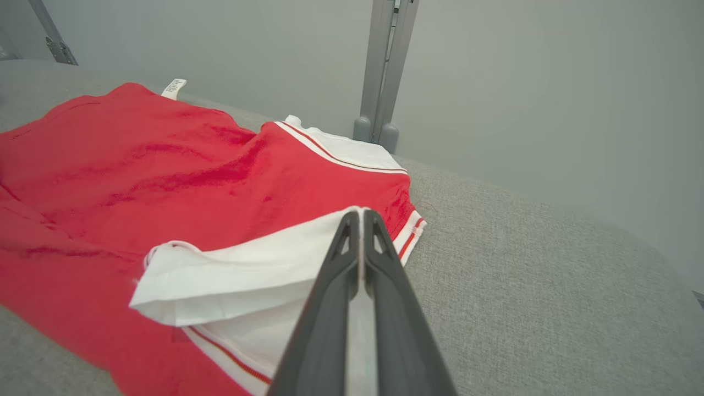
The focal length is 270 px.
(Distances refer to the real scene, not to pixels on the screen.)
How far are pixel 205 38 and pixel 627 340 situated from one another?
0.823 meters

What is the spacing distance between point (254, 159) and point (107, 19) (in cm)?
79.0

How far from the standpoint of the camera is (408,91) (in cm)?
53.5

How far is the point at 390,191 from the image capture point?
0.254 m

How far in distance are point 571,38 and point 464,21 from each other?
0.158 metres

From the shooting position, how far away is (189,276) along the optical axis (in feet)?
0.375

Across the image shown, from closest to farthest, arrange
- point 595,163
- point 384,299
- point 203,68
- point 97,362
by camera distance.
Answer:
point 384,299, point 97,362, point 595,163, point 203,68

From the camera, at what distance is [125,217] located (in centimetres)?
19.8

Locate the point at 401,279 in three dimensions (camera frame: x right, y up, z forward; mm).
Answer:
(13, -22, 72)

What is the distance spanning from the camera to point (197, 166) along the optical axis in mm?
241

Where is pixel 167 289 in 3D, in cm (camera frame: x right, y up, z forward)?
(-7.8, -3.9, 11.2)

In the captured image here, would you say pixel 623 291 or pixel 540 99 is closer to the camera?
pixel 623 291

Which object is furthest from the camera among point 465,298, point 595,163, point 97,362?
point 595,163

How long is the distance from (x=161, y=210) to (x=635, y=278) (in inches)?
16.34

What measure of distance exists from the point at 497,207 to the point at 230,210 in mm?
254

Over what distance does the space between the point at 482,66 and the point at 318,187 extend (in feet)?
1.295

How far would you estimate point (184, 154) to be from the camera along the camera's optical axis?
0.252 m

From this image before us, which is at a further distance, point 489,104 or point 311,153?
point 489,104

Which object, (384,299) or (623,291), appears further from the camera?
(623,291)

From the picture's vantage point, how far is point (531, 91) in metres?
0.455

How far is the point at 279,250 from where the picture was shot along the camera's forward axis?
11.3 centimetres

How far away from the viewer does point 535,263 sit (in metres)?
0.230

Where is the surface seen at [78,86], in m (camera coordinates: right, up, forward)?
(-0.369, 0.149, 0.346)
